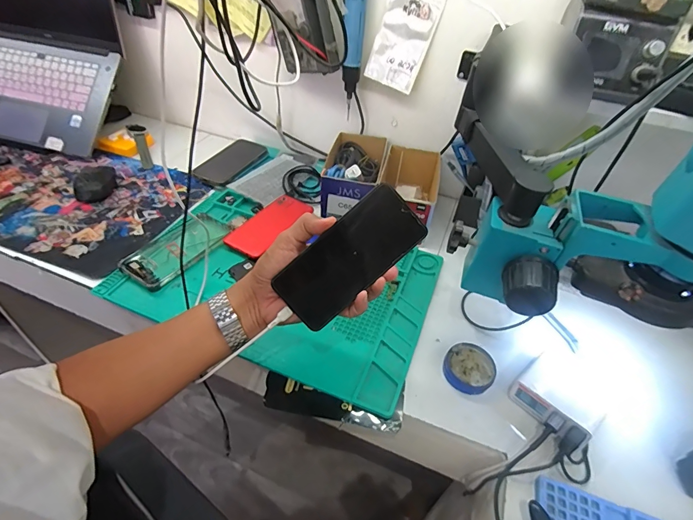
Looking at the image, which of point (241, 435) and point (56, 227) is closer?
point (56, 227)

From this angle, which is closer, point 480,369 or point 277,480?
point 480,369

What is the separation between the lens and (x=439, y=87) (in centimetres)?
65.1

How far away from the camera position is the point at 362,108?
717 mm

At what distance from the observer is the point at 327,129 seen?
0.825m

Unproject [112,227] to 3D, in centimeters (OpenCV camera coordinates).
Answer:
(-39.1, -5.5, 63.0)

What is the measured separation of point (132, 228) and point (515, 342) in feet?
2.049

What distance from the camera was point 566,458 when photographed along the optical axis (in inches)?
16.09

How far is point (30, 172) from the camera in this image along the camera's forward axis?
72.7 cm

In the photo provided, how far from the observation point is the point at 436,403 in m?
0.450

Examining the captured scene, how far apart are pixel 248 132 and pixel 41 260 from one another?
0.502 metres

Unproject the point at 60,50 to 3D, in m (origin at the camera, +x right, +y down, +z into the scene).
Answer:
(-0.602, -0.440, 0.794)

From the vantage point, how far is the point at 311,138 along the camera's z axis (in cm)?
83.7

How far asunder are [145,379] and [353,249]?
24.2cm

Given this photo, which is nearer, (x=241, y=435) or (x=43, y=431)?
(x=43, y=431)

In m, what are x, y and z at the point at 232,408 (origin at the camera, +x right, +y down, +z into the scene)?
(-0.359, 0.467, 1.185)

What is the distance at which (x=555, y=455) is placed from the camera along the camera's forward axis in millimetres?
397

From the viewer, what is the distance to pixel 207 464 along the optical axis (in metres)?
1.066

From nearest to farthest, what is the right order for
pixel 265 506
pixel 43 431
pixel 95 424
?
pixel 43 431 < pixel 95 424 < pixel 265 506

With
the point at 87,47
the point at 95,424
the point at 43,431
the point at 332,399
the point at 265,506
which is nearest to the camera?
the point at 43,431

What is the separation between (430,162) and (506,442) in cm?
49.9

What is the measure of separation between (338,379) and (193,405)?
0.911 meters

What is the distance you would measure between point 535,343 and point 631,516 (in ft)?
0.653
